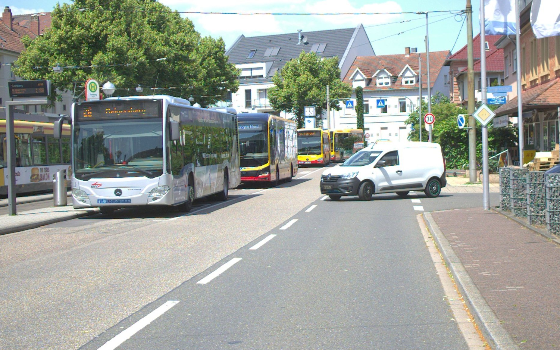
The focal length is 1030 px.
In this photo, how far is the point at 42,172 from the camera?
4018 centimetres

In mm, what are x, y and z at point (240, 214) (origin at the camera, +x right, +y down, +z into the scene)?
(-980, 963, 25626)

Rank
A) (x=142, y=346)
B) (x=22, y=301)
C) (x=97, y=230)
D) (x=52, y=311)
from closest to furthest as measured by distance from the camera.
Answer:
(x=142, y=346)
(x=52, y=311)
(x=22, y=301)
(x=97, y=230)

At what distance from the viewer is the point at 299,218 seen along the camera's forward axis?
24004 mm

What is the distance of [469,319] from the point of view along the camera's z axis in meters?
9.60

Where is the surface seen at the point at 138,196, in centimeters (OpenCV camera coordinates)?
(-343, 53, 2505)

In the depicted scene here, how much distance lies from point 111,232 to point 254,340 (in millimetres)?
12083

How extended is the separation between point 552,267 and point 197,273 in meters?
4.40

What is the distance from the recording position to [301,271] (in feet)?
43.6

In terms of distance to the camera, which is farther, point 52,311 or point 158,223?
point 158,223

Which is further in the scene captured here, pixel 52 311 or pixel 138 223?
pixel 138 223

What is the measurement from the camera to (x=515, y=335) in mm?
8127

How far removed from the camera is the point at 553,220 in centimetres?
1942

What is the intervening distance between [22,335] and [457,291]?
5109mm

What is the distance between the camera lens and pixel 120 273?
13.0m

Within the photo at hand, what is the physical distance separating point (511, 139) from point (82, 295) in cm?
4506

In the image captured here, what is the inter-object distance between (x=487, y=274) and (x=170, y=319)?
14.5 feet

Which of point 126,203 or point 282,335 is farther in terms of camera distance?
point 126,203

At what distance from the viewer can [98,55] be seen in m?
68.4

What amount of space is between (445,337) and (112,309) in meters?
3.32

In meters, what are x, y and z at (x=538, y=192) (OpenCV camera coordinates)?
(4.85, 0.33, 19.38)

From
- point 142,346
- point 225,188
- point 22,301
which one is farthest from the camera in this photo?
point 225,188

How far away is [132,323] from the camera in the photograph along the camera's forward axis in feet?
30.3
